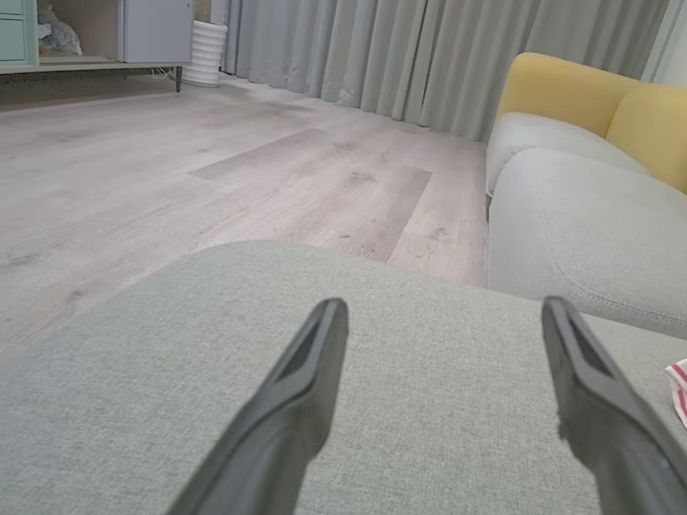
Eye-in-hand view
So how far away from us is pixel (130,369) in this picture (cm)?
28.8 cm.
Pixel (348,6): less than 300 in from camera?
Yes.
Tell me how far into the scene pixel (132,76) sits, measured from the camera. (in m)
3.027 m.
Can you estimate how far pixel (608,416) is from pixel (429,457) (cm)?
18.2 cm.
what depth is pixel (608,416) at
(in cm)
6.7 cm.
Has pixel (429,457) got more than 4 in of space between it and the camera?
Yes.
